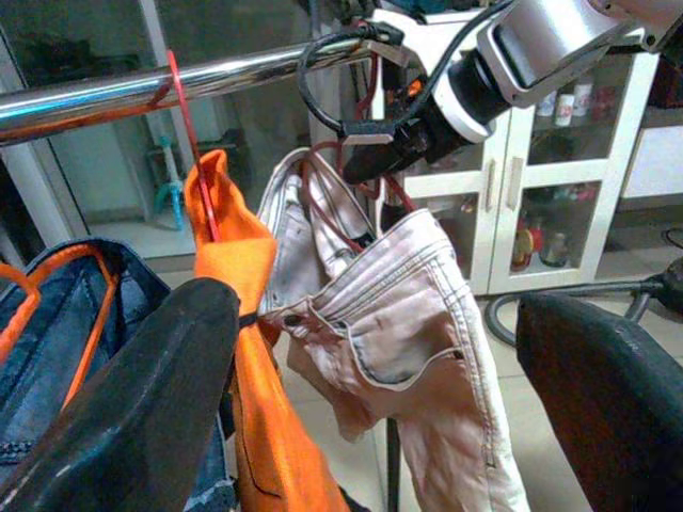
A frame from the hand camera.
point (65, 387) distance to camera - 24 cm
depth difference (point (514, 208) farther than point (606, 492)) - 113 cm
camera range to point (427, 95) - 29 cm
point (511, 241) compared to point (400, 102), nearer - point (400, 102)
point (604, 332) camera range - 8 cm
